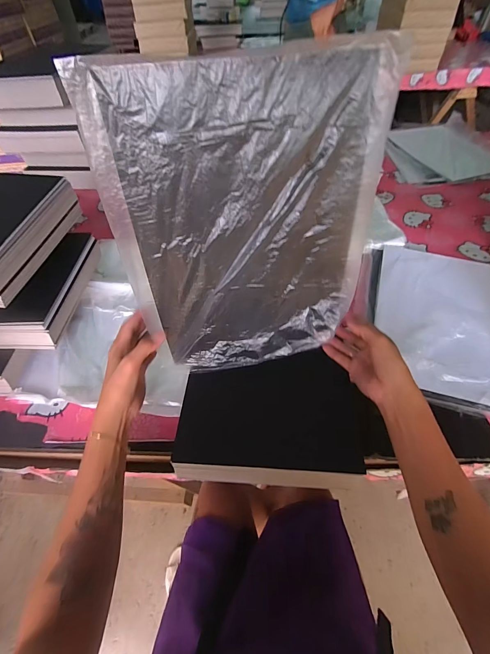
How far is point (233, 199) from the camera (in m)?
0.37
